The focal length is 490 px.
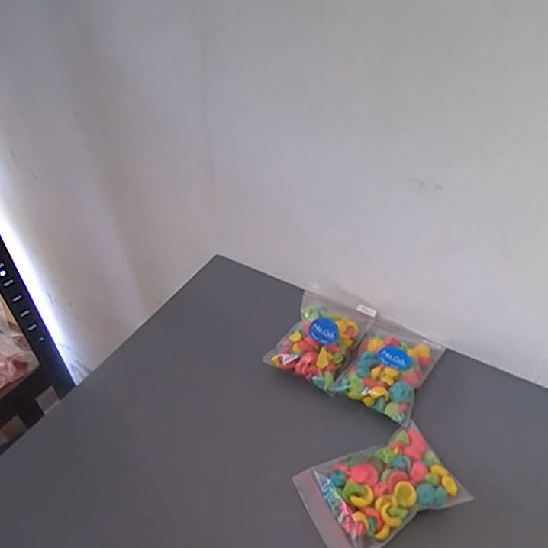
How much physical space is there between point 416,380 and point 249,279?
213mm

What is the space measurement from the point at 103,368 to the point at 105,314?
591mm

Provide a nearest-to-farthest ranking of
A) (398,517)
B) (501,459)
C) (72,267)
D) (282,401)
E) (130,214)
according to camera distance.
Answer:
(398,517)
(501,459)
(282,401)
(130,214)
(72,267)

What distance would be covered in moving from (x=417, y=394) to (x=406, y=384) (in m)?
0.014

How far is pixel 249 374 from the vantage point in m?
0.484

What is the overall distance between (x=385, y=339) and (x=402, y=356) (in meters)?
0.026

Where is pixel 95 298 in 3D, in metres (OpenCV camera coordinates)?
(-0.374, 0.052, 1.023)

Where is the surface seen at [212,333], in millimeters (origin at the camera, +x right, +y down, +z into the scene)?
(-64, 61, 504)

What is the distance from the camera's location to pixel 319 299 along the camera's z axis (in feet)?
1.718

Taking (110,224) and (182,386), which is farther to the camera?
(110,224)

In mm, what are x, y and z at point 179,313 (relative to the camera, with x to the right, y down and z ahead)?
(-103, 43, 530)

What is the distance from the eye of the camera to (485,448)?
409 mm

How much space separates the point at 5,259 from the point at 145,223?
0.245 metres

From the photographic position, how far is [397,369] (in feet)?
1.459

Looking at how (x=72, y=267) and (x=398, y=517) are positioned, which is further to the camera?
(x=72, y=267)

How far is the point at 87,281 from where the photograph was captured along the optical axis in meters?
0.987

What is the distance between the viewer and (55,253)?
93.3 cm

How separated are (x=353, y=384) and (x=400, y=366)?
0.046 meters

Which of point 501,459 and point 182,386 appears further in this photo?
point 182,386

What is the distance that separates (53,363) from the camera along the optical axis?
0.775 metres

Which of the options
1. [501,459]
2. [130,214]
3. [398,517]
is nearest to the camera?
[398,517]

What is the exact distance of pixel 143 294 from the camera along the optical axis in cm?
100.6

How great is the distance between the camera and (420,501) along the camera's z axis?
0.363 meters
